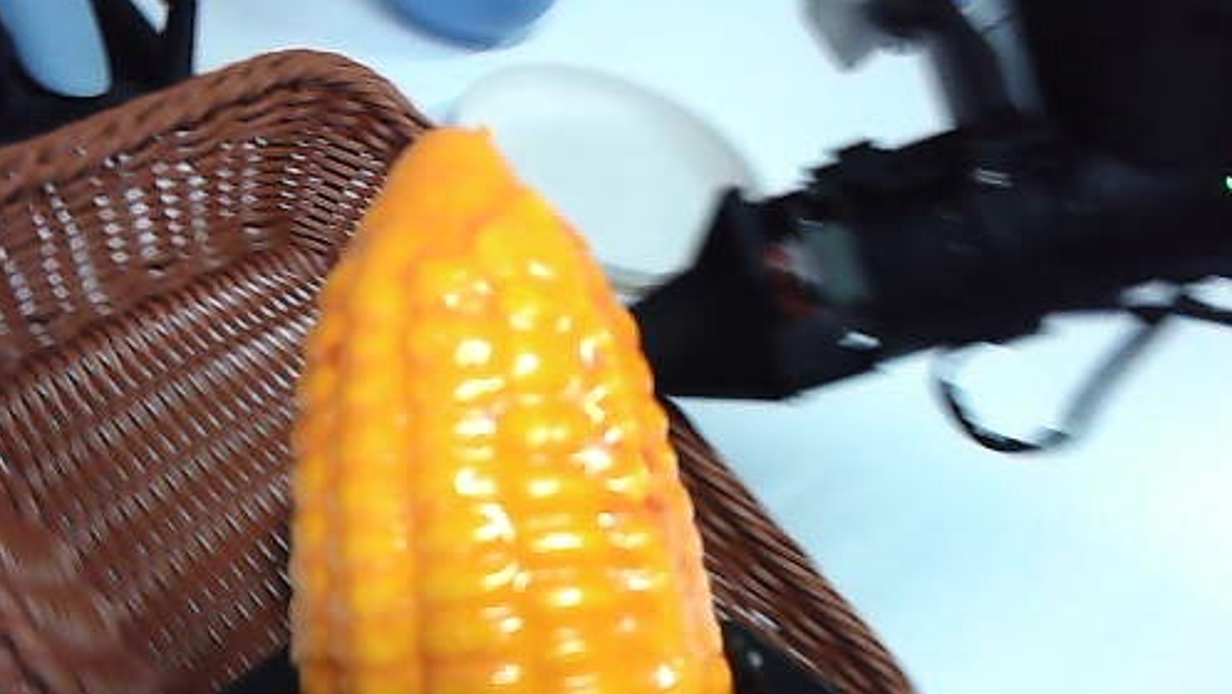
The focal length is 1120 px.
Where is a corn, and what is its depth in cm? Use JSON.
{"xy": [509, 643], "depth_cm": 9.5}
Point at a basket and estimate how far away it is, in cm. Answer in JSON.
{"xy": [35, 353], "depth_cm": 38.5}
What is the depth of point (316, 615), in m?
0.105
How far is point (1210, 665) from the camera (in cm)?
59.3
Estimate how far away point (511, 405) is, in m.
0.100
